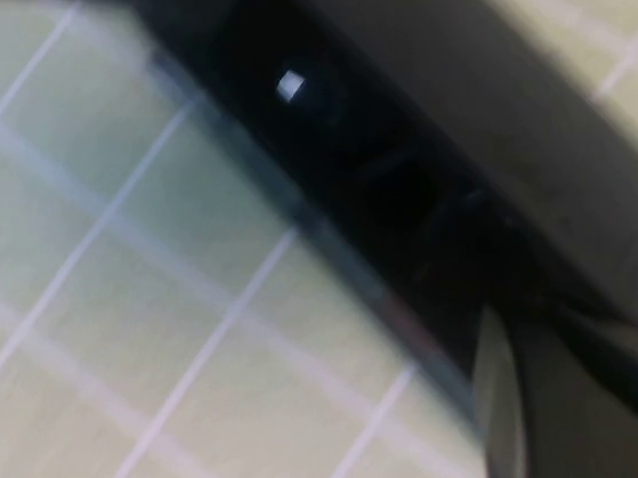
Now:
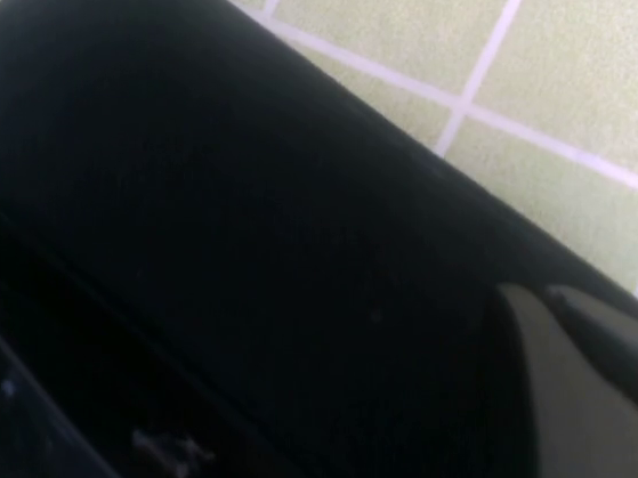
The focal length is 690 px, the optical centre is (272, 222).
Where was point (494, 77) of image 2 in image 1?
out of view
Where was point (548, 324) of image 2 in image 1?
on the gripper
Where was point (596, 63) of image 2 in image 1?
out of view
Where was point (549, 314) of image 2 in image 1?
on the gripper
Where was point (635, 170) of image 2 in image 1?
out of view
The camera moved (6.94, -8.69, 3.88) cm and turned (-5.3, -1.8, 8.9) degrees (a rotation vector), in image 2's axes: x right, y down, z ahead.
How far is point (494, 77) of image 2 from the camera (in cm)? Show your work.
Same point in image 1: out of view, so can't triangulate
Depth by eye ~ 14.8 cm
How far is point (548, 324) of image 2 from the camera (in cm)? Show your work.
Same point in image 1: it moves with the camera, so can't triangulate
Depth by eye ~ 10.2 cm
